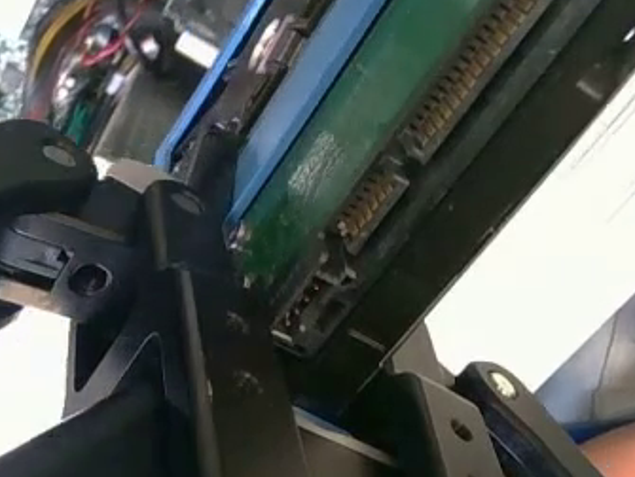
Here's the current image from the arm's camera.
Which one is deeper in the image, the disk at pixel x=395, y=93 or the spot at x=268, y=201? The spot at x=268, y=201
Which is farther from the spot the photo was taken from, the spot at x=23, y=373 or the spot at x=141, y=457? The spot at x=23, y=373
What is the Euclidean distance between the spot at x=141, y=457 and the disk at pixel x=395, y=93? 5.9 centimetres
